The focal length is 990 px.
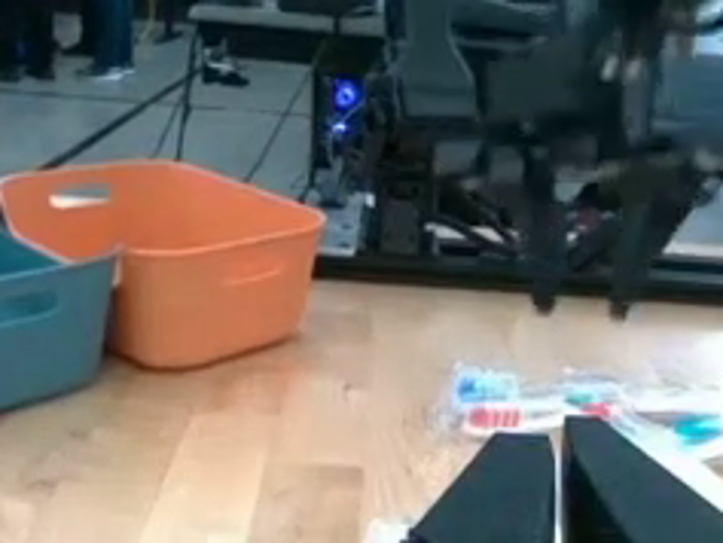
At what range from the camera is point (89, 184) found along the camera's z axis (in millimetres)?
719

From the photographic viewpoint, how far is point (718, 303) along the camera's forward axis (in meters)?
0.77

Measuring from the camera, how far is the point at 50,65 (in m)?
4.40

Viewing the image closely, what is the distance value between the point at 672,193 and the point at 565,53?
8.9cm

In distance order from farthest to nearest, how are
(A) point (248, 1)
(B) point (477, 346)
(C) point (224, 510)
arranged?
1. (A) point (248, 1)
2. (B) point (477, 346)
3. (C) point (224, 510)

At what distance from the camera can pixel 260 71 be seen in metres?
1.44

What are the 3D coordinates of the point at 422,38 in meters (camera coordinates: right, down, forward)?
(0.046, -0.168, 0.711)

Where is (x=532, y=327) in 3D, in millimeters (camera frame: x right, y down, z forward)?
(124, 40, 700)

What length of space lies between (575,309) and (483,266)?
81mm

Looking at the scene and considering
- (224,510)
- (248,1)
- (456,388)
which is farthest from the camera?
(248,1)

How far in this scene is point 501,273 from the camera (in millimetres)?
771

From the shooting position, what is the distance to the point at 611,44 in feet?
1.60

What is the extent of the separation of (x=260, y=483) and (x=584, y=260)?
388 millimetres

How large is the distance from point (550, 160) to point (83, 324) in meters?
0.27

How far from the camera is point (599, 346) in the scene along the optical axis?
0.67 metres

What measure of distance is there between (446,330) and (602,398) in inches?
5.15

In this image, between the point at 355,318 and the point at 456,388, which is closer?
the point at 456,388

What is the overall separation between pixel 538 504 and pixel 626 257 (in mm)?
448

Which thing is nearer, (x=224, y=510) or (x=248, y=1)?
(x=224, y=510)

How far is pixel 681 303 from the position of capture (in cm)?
76.8

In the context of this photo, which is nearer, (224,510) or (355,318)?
(224,510)

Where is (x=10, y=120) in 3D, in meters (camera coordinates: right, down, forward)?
(-1.407, -0.612, 4.164)

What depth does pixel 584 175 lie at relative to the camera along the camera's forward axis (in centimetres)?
50.7
